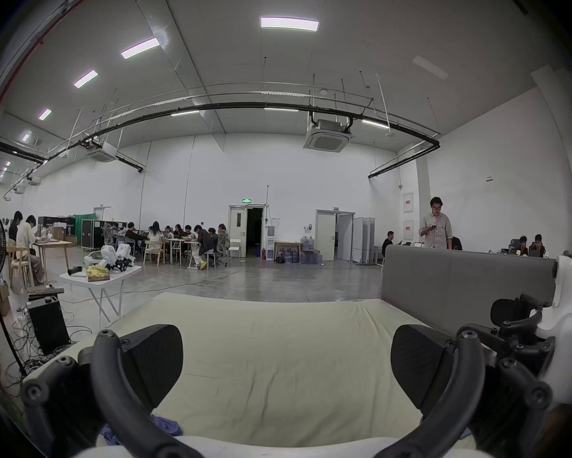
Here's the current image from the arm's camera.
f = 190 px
**Question:** Calculate the distance from point [217, 315] to point [272, 308].
(1) 0.41 meters
(2) 0.21 meters
**Answer:** 1

**Question:** the camera and point [429, 140] less than 1.8 meters apart?
(1) No
(2) Yes
**Answer:** 1

**Question:** I need the depth offset of point [272, 308] relative to point [292, 338], please.
(1) 0.41 meters
(2) 0.24 meters
**Answer:** 1

**Question:** How far back from the lens is point [217, 315]?
(1) 1.10 meters
(2) 0.65 meters
**Answer:** 1

**Question:** What is the distance between point [429, 140] and point [292, 338], measured point to point?
(1) 11.39 meters
(2) 16.31 meters
(3) 5.56 meters
(4) 7.96 meters
**Answer:** 3

